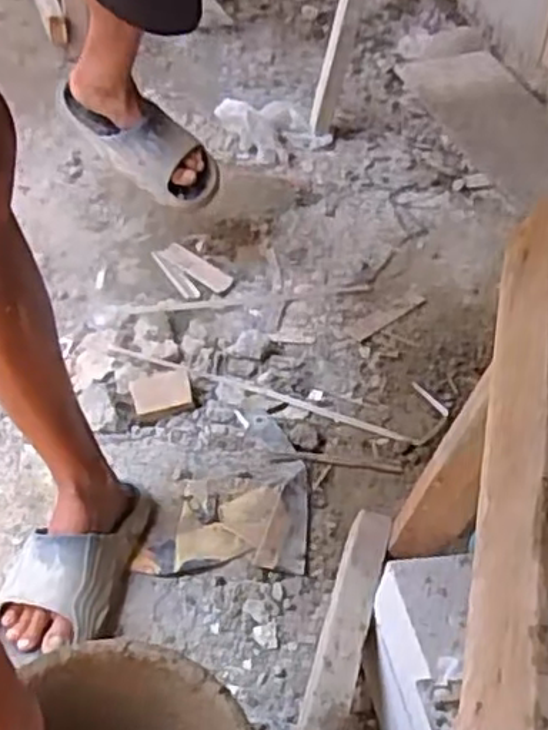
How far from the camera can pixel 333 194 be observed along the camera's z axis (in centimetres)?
170.2

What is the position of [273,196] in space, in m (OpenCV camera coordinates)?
(-0.004, -0.322, 1.680)

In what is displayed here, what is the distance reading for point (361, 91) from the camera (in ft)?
6.717

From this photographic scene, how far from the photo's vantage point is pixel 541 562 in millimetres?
344

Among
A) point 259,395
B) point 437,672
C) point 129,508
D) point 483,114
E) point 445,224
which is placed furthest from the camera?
point 483,114

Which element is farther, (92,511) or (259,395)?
(259,395)

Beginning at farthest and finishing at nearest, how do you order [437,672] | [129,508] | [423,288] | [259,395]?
1. [423,288]
2. [259,395]
3. [129,508]
4. [437,672]

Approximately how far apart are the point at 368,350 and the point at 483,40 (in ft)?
3.893

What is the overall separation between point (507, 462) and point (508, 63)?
1.854 m

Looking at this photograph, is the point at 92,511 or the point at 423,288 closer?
the point at 92,511

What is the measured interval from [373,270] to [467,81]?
0.771m

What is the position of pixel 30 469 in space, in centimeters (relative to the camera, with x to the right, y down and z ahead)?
(-33.6, 14.6, 111.9)

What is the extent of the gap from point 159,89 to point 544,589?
1937mm

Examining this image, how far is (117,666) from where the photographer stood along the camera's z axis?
0.699 m

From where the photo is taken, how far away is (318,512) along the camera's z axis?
1.068 meters

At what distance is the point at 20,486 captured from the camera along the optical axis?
3.631 feet

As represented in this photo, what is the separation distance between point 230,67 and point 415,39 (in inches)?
18.50

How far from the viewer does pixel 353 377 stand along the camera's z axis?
130.2cm

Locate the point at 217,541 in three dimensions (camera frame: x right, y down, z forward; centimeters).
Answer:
(-7.0, 21.9, 100.6)

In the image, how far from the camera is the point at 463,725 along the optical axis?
0.319 meters

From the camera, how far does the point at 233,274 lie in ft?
4.816

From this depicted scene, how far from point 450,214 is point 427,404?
0.570 meters

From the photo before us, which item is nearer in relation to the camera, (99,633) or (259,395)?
(99,633)
